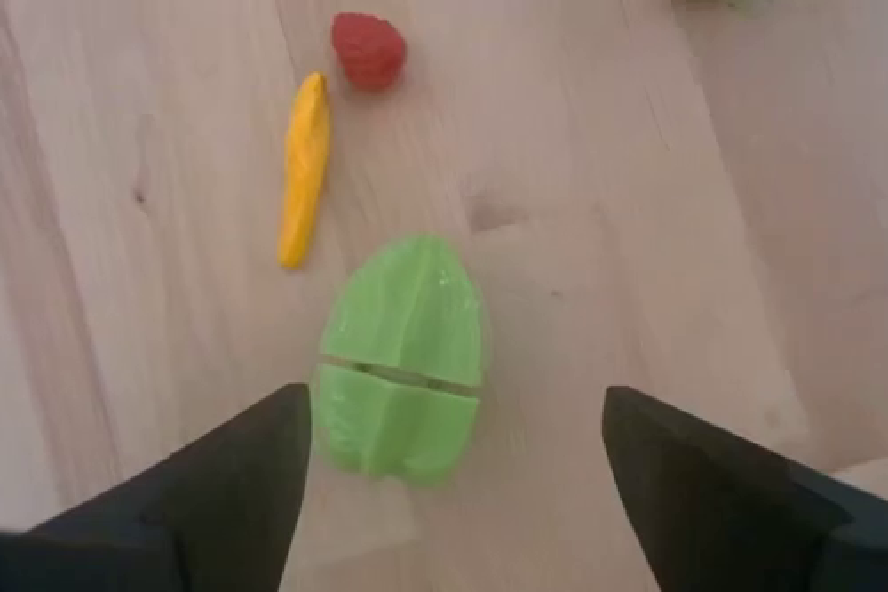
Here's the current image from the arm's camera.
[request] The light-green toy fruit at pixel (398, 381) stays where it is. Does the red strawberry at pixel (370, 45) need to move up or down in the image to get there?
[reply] Down
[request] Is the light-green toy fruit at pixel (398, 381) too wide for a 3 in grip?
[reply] No
